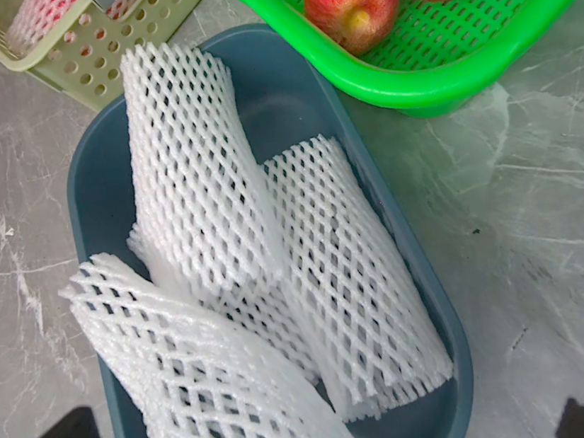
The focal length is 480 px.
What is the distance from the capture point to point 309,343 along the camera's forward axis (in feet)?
0.78

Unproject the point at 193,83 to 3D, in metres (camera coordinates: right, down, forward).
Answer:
(-0.056, -0.075, 0.276)

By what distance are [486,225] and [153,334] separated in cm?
18.6

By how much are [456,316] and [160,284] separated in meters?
0.14

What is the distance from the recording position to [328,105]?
256 mm

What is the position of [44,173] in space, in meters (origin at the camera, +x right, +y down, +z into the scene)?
(-0.195, -0.037, 0.396)

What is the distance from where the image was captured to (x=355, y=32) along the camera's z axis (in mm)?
289

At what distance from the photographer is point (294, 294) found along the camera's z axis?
0.24 metres

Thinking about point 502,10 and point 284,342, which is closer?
point 284,342

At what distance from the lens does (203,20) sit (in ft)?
1.26

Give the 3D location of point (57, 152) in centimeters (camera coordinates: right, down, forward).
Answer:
(-18.7, -5.2, 39.8)

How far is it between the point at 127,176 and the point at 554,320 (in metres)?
0.27

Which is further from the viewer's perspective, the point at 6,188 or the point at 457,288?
the point at 6,188

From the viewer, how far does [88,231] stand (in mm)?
290

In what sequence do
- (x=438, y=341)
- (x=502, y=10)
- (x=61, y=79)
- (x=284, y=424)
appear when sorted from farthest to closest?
(x=61, y=79), (x=502, y=10), (x=438, y=341), (x=284, y=424)

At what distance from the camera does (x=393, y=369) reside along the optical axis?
0.705 ft

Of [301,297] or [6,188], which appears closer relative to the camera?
[301,297]

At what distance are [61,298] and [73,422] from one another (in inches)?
11.36

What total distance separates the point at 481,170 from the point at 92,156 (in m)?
0.24

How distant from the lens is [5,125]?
426mm

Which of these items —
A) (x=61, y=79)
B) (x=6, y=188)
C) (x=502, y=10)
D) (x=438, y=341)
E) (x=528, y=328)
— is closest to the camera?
(x=438, y=341)

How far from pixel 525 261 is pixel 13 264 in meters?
0.36

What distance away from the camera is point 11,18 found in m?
0.46
